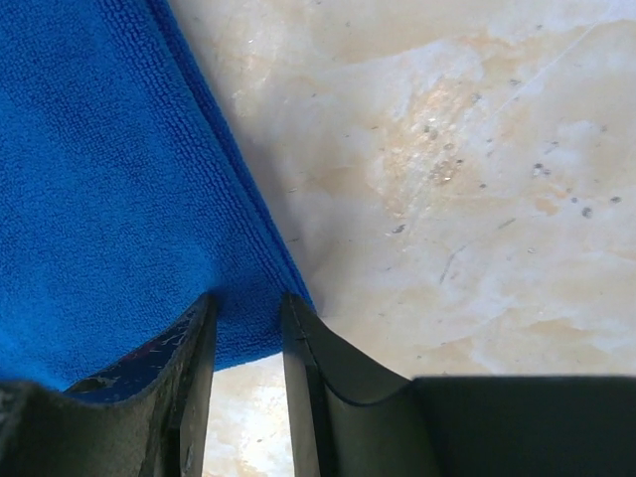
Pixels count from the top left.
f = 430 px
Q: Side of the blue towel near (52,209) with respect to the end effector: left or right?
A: Left, as far as I can tell.
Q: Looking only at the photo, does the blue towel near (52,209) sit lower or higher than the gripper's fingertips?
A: In the photo, the blue towel near (52,209) appears higher than the gripper's fingertips.
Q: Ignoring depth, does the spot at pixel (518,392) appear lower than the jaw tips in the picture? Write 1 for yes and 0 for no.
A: 1.
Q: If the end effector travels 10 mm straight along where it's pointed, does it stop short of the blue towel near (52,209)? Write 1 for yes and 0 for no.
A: 1
